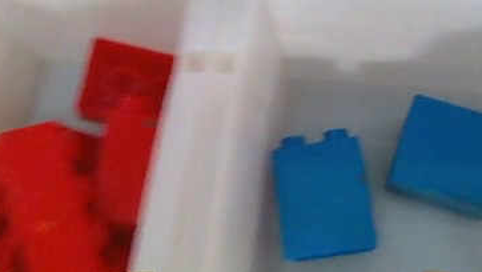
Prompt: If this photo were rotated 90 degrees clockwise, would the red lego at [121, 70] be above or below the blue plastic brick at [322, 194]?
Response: above

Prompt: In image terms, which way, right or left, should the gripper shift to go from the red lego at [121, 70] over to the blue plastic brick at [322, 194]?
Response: right

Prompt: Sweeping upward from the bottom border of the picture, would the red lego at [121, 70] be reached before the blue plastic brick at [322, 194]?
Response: no

